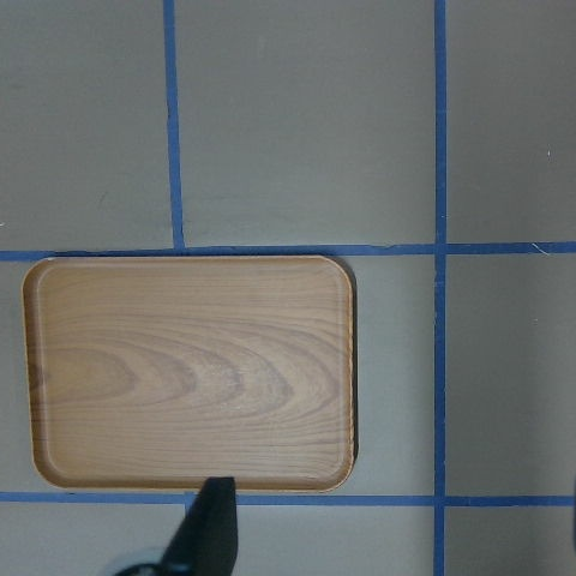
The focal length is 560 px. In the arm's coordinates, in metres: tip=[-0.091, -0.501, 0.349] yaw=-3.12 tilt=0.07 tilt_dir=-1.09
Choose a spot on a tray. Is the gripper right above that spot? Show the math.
Tray: pixel (180, 371)
Where the gripper would land: (387, 332)
Offset right in the picture ≈ -0.199 m
Offset up in the picture ≈ -0.034 m
Picture right, in the arm's axes = (cos(yaw), sin(yaw)) = (cos(-3.12), sin(-3.12)) = (-1.000, -0.022)
Picture up, in the arm's axes = (-sin(yaw), cos(yaw)) = (0.022, -1.000)
Move = offset right · picture right + offset up · picture up = -0.199 · (-1.000, -0.022) + (-0.034) · (0.022, -1.000) = (0.198, 0.038) m
Target = tip + move = (-0.091, -0.501) + (0.198, 0.038) = (0.107, -0.463) m
Distance to move = √(0.198² + 0.038²) = 0.202 m
Lined up (within 0.02 m)? 0.202 ≥ 0.02, so no
